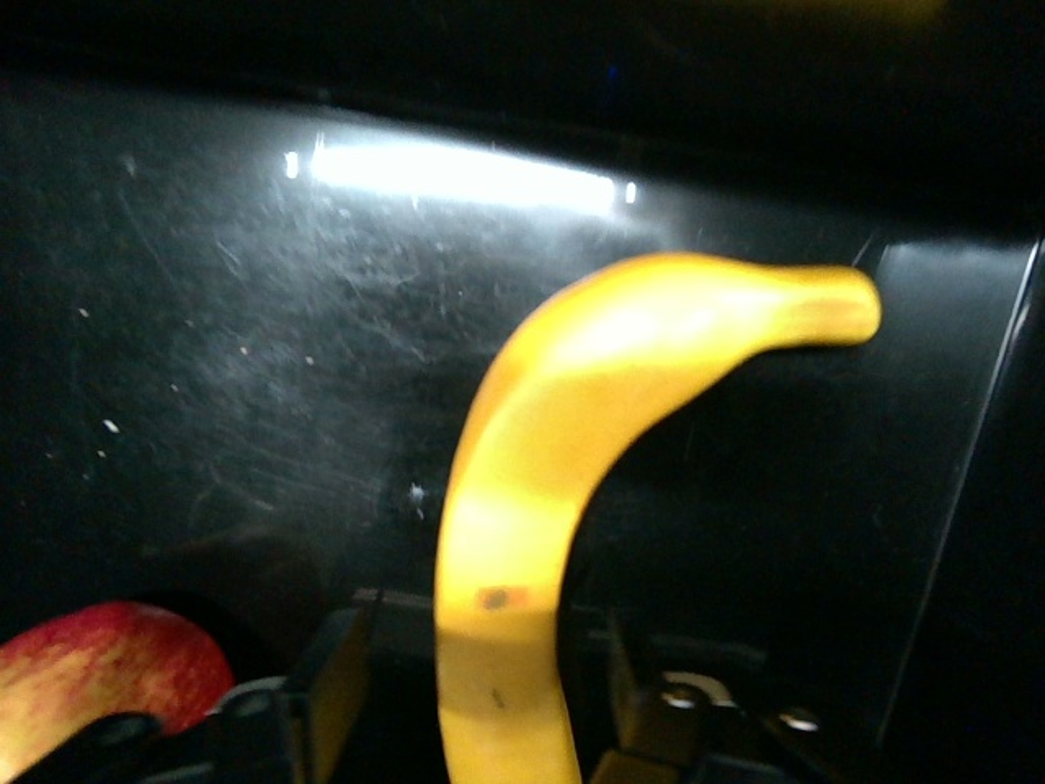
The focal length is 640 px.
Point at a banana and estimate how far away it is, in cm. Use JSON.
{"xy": [541, 440], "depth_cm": 14.4}
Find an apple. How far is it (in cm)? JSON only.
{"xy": [98, 678], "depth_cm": 15.6}
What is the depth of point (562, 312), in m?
0.147
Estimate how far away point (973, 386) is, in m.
0.164
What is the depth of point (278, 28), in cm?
13.9
